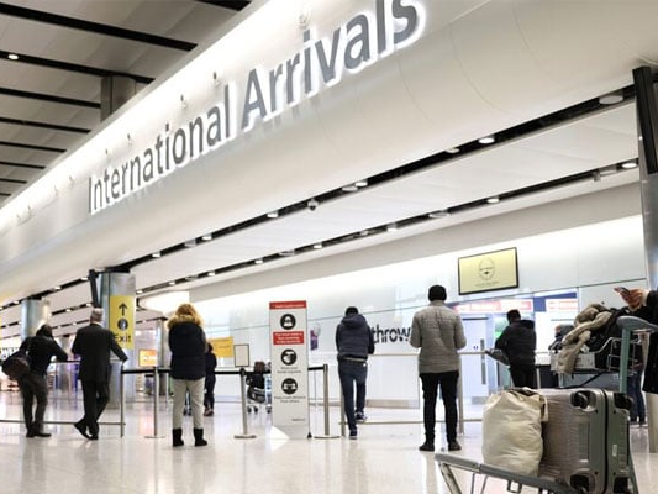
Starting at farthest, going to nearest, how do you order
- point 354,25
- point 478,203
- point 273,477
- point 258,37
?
1. point 478,203
2. point 258,37
3. point 354,25
4. point 273,477

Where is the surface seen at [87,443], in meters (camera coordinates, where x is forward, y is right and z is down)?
(10.32, -2.95, 2.40)

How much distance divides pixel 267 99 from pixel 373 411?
9.77m

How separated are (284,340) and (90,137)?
5415 millimetres

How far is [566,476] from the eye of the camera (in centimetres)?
369

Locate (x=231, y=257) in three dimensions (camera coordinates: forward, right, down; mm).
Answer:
(20014, -2293, 247)

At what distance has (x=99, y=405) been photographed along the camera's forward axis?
445 inches

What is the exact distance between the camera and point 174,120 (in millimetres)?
11842

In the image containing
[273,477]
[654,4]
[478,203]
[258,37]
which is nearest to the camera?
[654,4]

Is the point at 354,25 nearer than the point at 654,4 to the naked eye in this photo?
No

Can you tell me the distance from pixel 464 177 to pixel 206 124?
355cm

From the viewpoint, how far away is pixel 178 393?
31.3 feet

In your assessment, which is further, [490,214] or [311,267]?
[311,267]

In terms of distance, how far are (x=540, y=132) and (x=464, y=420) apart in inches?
161

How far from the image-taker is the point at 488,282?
56.6 ft

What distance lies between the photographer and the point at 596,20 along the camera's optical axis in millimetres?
5820

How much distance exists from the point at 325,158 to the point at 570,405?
536 cm

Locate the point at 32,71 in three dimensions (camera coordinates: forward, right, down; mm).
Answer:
(13702, -4804, -2853)

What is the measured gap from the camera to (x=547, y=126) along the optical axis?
9.23 metres

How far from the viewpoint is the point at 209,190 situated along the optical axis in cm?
1078

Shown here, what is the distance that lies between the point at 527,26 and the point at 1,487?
5159mm

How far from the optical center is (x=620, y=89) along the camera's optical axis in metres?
7.83
